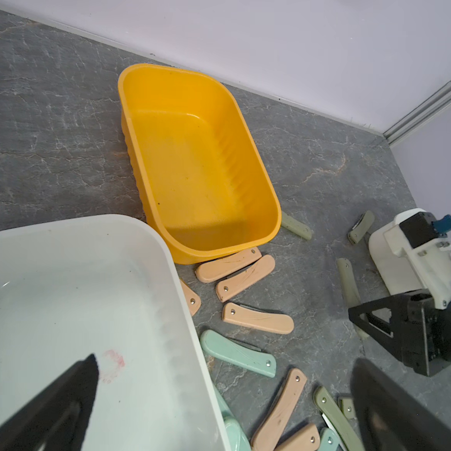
the teal knife at pixel column 218, row 346 from gripper fingertips (inches):
8.0
the yellow tub at pixel column 208, row 198 ahead of fingertips along the gripper's pointing direction (inches):
11.1
lateral move to align with the yellow tub at pixel column 208, row 198 (inches; positive means right):
-0.4
